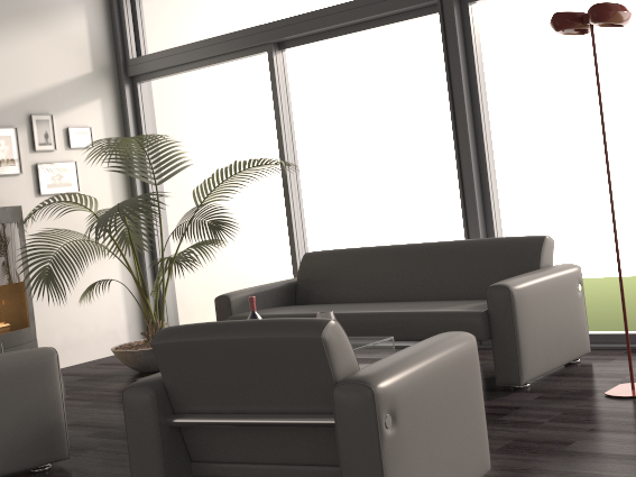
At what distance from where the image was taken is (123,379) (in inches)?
266

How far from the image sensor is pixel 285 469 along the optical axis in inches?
125

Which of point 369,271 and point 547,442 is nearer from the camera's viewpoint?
point 547,442

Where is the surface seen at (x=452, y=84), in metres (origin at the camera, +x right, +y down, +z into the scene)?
(0.85, -0.97, 6.19)

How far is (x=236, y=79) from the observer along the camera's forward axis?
30.5 feet

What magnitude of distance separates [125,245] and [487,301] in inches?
150

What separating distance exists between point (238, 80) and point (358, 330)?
4.48 metres

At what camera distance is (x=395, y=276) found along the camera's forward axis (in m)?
6.04

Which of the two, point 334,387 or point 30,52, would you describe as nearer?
point 334,387

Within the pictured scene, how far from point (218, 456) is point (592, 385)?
227cm

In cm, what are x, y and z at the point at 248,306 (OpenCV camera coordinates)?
(-43, 42, 623)

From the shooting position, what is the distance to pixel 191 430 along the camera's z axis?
10.8ft

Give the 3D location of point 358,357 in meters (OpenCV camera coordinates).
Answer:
(0.20, 0.59, 5.01)

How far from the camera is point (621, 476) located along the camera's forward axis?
3.40 m

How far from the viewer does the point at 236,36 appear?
7359 mm

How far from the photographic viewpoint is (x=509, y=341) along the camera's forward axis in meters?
4.88

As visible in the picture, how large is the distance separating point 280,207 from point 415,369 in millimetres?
6649

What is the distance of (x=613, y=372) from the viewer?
5086 millimetres

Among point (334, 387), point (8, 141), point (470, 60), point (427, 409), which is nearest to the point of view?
point (334, 387)

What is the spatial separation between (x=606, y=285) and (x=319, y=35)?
353 centimetres

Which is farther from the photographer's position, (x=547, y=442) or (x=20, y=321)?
(x=20, y=321)

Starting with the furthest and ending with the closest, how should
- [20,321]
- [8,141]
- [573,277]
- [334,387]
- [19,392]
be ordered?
[8,141] → [20,321] → [573,277] → [19,392] → [334,387]

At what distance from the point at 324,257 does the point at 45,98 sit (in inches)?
107
